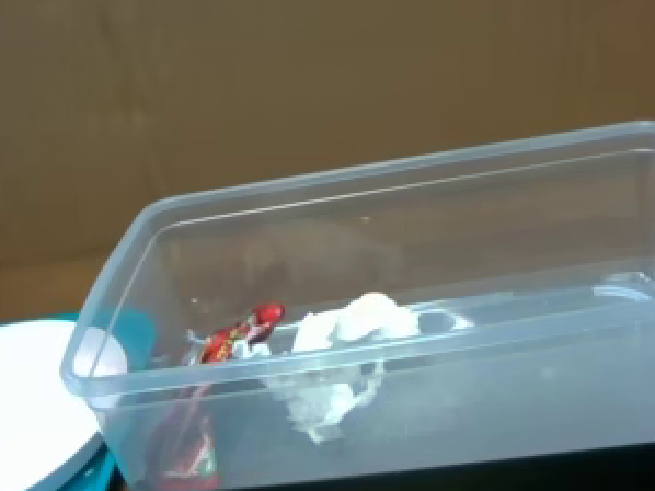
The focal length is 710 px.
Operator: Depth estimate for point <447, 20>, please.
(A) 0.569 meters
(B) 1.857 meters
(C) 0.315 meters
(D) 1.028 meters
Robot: A
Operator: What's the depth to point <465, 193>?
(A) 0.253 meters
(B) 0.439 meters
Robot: B
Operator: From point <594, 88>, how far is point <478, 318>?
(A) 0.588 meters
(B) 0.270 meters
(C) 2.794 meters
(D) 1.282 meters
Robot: B
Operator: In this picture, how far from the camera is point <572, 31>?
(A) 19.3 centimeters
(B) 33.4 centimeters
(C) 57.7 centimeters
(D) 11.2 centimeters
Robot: C
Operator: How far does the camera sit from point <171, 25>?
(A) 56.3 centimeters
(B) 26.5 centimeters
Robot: A
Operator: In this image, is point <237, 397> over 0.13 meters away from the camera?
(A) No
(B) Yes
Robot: B
